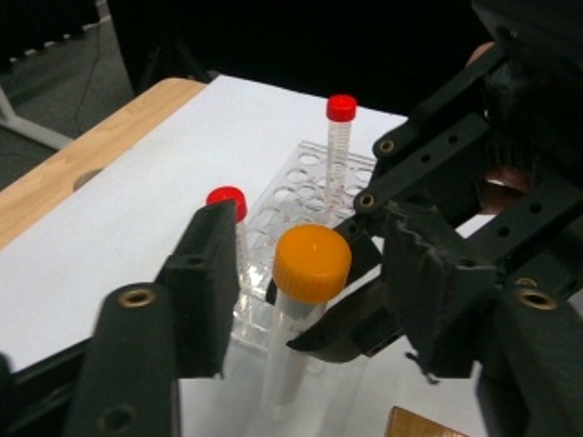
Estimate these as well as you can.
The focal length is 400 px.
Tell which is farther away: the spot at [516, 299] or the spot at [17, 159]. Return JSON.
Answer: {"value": "spot at [17, 159]"}
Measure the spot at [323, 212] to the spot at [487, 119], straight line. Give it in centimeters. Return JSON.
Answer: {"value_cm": 15.7}
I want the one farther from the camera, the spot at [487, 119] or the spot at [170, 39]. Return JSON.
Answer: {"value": "spot at [170, 39]"}
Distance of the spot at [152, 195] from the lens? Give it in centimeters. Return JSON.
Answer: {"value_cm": 39.3}
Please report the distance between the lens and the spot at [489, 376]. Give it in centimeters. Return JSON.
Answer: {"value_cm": 7.0}
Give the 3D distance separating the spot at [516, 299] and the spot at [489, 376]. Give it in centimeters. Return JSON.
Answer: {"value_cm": 1.4}
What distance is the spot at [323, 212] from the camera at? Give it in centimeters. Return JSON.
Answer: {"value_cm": 28.5}
